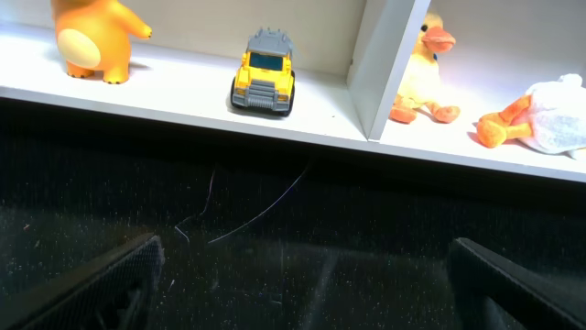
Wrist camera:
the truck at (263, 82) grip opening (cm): 5
